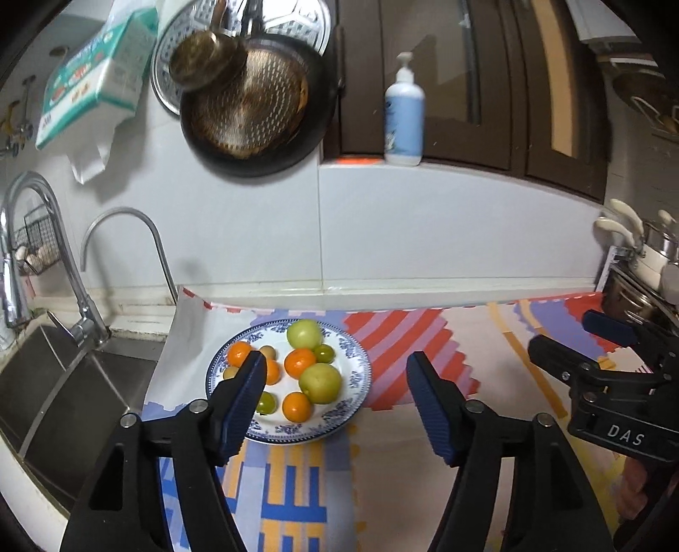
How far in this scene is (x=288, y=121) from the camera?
0.897 feet

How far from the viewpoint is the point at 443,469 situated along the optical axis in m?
0.21

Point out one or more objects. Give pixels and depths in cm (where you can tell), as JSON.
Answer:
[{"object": "colourful striped mat", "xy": [394, 339], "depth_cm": 39.2}, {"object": "round blue-and-white patterned china plate", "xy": [359, 374], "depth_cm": 32.2}, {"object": "steel sink", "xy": [63, 382]}]

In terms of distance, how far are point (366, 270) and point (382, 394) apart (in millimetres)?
205

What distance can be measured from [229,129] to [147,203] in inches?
8.53

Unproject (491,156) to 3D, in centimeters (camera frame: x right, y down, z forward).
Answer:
(29.4, -25.1, 38.6)

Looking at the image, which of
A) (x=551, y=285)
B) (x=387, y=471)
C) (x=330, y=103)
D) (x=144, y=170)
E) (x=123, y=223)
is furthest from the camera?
(x=551, y=285)

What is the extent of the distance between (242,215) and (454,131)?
39.2 cm

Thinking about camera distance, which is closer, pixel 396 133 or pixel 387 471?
pixel 387 471

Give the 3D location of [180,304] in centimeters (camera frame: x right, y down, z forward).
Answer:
(-23.3, 2.4, 34.0)

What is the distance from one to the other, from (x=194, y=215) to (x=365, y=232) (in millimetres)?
281

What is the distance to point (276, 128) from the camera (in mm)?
278

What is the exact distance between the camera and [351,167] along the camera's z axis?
1.133ft

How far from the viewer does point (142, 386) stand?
0.32 m

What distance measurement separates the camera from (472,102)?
0.34 meters

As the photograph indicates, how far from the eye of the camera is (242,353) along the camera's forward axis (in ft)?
1.06

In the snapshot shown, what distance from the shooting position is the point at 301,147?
12.21 inches

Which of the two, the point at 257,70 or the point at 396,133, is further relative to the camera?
the point at 396,133
